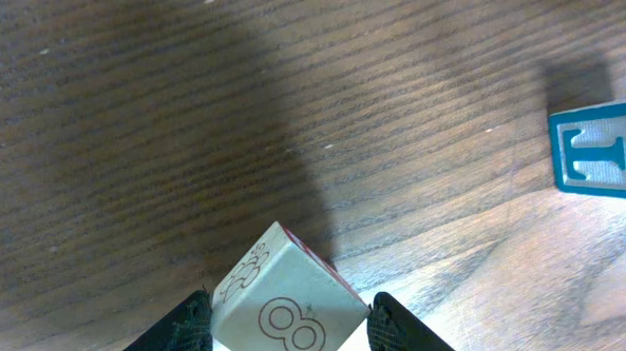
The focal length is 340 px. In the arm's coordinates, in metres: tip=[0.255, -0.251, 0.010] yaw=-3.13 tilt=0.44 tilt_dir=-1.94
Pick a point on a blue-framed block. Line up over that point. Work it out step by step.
Blue-framed block: at (589, 149)
Spot straight below the gripper: (286, 311)
Offset right in the image ≈ 0.104 m
Offset up in the image ≈ 0.048 m
Image right, in the arm's axes = (cos(yaw), sin(yaw)) = (cos(-3.13), sin(-3.13)) = (-1.000, -0.012)
Image up, in the arm's axes = (-sin(yaw), cos(yaw)) = (0.012, -1.000)
Move = offset right × image right + offset up × image up = 0.104 × (-1.000, -0.012) + 0.048 × (0.012, -1.000) = (-0.103, -0.049) m
Target = tip + move = (0.255, -0.251) + (-0.103, -0.049) = (0.152, -0.300) m
Length of the move = √((-0.103)² + (-0.049)²) = 0.114 m
Lined up already (within 0.02 m)? 0.114 ≥ 0.02, so no
